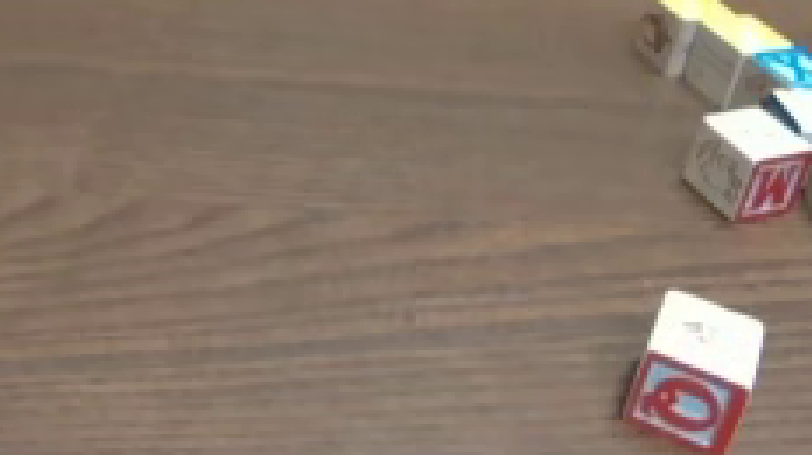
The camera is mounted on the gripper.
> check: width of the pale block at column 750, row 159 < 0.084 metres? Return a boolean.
True
